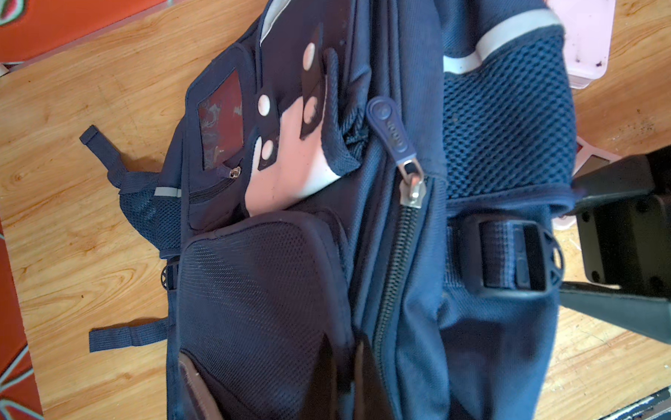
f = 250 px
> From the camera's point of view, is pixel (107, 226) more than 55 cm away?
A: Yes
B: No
B: No
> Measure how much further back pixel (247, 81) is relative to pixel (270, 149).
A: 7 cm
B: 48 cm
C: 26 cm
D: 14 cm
A: 7 cm
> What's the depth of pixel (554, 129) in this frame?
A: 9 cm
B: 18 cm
A: 9 cm
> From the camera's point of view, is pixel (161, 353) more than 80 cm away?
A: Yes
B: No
B: No
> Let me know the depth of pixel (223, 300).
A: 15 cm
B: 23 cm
A: 15 cm
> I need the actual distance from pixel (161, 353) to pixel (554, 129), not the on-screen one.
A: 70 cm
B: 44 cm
B: 44 cm
